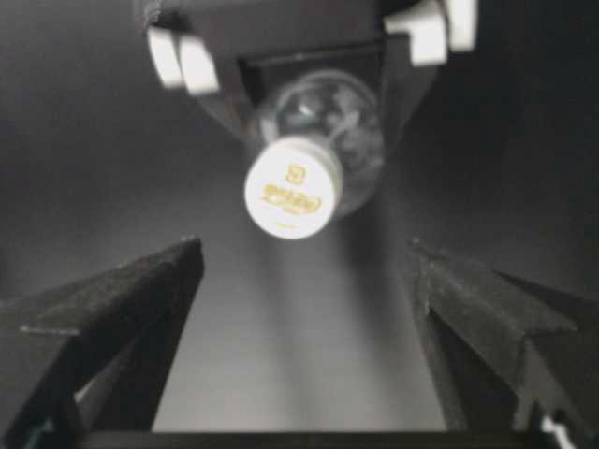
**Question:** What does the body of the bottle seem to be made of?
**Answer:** It seems to be made of clear, see-through plastic.

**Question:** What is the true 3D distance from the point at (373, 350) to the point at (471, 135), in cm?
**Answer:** 16 centimetres.

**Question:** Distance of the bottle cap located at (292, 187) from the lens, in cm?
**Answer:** 21 centimetres.

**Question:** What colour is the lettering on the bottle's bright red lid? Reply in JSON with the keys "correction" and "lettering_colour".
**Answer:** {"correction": "The lid is white, not bright red.", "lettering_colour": "yellow-gold"}

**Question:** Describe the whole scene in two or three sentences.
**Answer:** A clear bottle with a printed lid lies near the top of the view, pointing toward the camera, with dark parts around it. Dark gripper fingers reach in from the lower left and lower right corners. The surface behind is plain grey, fading to very dark toward the top and right, and the image is a little blurry.

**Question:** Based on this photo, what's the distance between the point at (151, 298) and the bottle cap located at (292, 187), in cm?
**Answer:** 10 centimetres.

